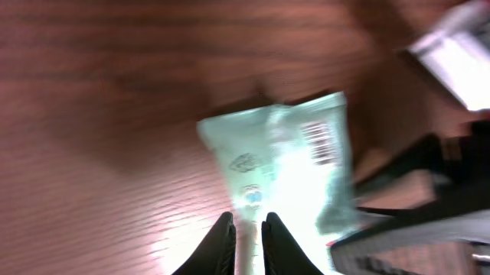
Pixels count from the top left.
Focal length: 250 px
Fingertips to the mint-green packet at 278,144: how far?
about 2.4 inches
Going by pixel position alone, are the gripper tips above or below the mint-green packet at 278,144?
below
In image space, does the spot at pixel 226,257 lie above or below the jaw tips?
below
